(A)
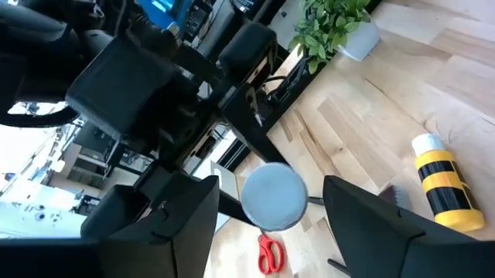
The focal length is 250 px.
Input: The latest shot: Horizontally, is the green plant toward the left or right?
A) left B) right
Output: B) right
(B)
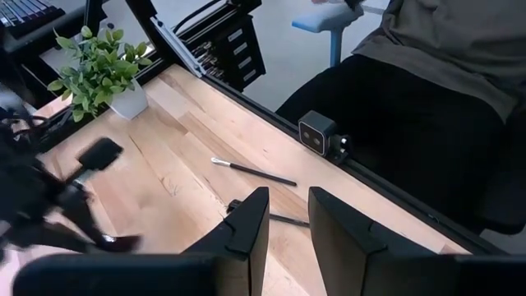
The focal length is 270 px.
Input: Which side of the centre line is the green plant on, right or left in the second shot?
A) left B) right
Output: A) left
